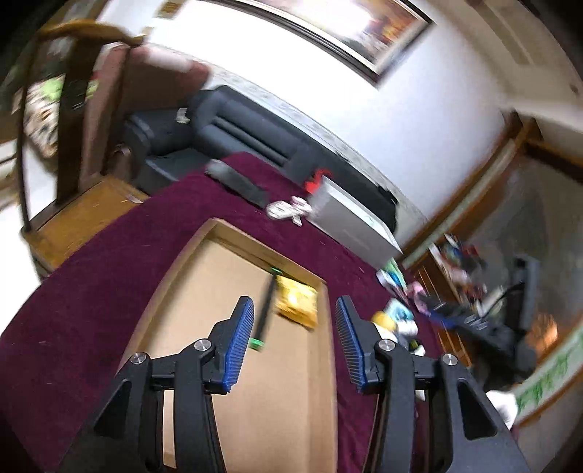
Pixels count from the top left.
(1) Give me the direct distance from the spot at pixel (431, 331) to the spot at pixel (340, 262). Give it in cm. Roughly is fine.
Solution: 44 cm
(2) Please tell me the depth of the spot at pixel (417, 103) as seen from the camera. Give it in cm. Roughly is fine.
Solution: 132 cm
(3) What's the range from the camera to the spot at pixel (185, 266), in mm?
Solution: 225 mm
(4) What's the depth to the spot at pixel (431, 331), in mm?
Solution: 609 mm
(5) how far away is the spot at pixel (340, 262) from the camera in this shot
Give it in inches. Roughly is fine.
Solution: 21 in
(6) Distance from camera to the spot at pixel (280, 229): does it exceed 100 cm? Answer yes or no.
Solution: no
